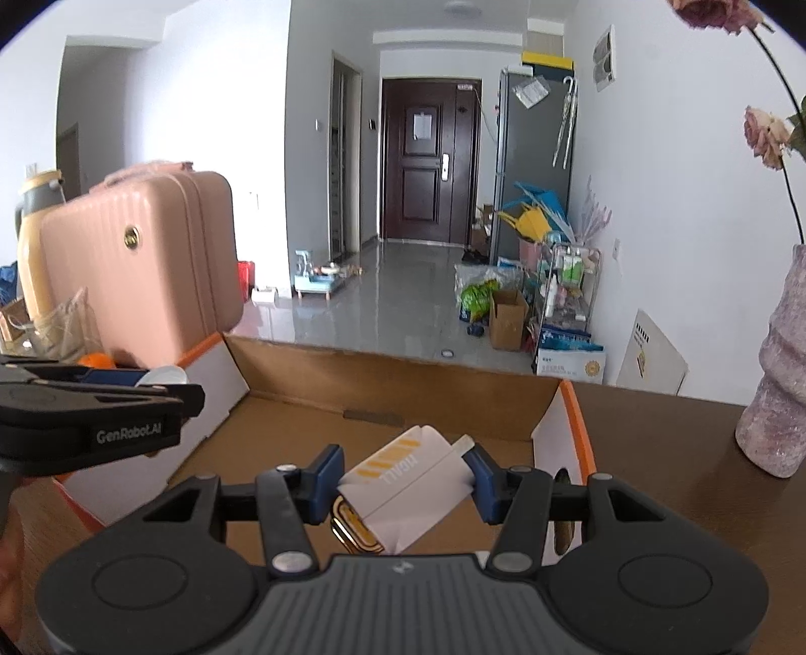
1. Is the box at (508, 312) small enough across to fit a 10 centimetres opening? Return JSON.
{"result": false}
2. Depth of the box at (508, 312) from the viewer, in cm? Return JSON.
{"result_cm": 201.9}
